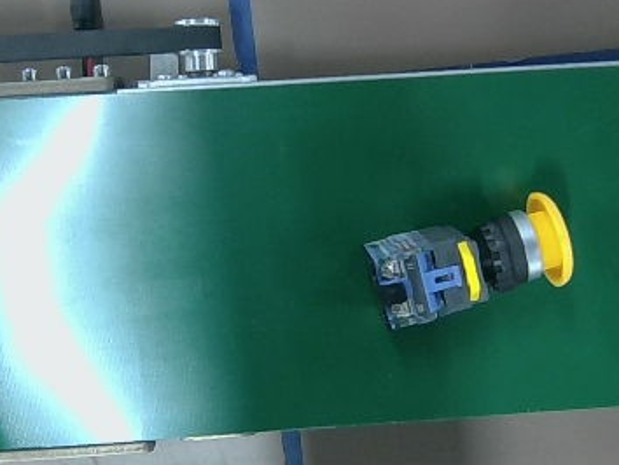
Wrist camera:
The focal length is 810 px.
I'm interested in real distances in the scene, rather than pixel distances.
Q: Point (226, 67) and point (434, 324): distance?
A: 157 mm
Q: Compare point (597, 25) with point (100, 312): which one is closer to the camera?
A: Point (100, 312)
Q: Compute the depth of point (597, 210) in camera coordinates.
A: 339 mm
